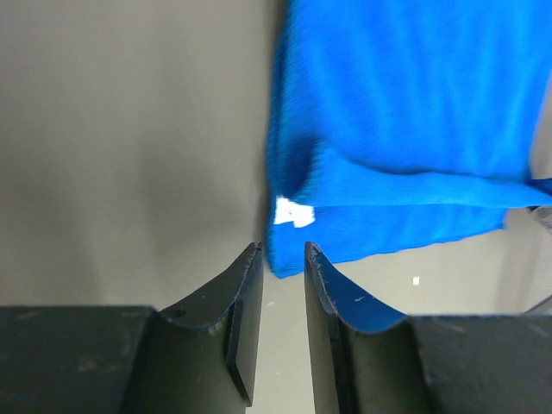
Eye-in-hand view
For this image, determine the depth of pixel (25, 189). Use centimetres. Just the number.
11.7
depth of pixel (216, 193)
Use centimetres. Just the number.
15.8
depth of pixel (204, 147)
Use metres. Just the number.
0.149
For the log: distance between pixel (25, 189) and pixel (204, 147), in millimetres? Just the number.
68
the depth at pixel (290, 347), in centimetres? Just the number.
21.3
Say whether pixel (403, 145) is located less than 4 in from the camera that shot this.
nope
